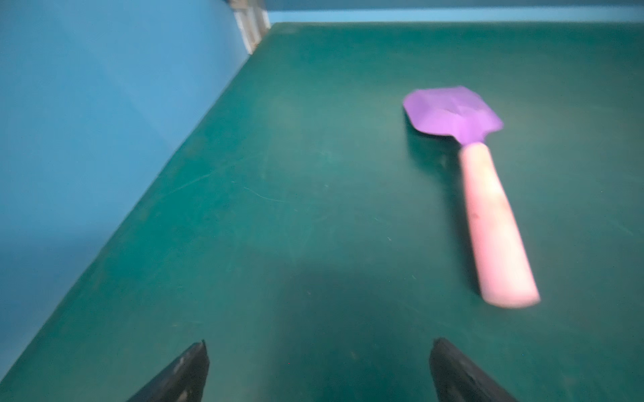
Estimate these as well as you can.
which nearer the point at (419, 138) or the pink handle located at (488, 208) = The pink handle located at (488, 208)
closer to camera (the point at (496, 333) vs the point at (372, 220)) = The point at (496, 333)
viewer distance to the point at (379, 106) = 231 millimeters
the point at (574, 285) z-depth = 136 millimeters
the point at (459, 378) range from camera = 74 millimeters
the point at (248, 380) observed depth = 139 millimeters
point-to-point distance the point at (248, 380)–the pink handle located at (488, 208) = 176 millimeters
